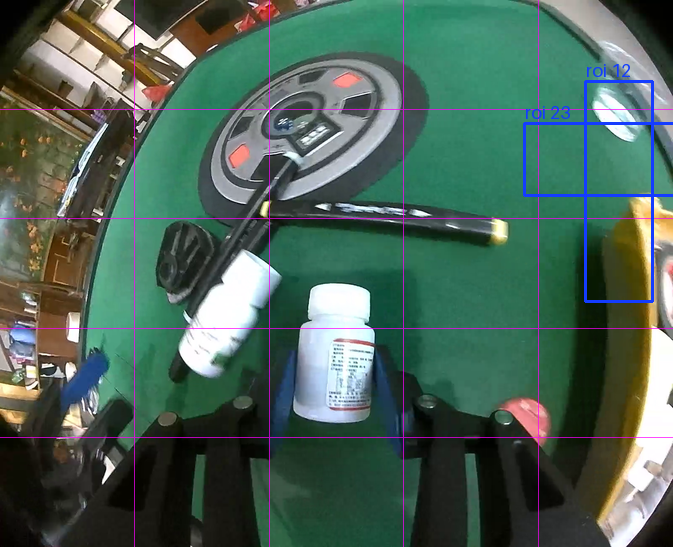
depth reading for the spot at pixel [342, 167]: 16.6 cm
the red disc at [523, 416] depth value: 9.4 cm
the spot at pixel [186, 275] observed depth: 17.0 cm
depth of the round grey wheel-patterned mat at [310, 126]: 18.6 cm
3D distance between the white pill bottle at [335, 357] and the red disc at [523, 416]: 10.5 cm
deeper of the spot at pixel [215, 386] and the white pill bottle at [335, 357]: The spot at pixel [215, 386]
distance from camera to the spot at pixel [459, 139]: 14.1 cm
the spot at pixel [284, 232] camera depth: 17.1 cm
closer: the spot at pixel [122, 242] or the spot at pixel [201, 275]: The spot at pixel [201, 275]
